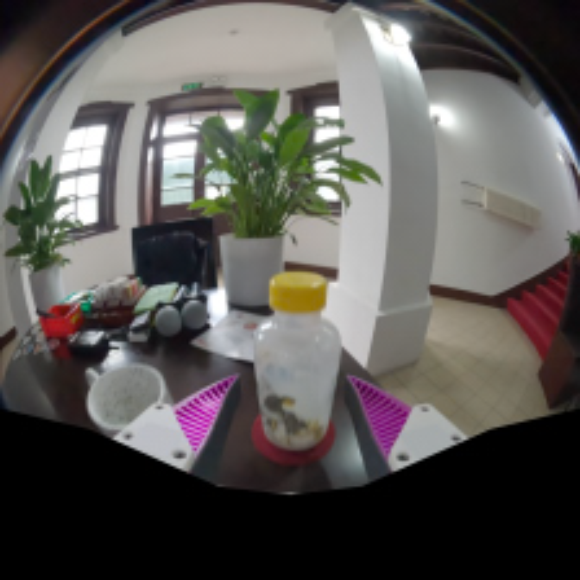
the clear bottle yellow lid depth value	5.4 inches
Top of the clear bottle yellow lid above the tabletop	6.7 inches
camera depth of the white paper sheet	15.2 inches
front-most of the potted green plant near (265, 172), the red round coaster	the red round coaster
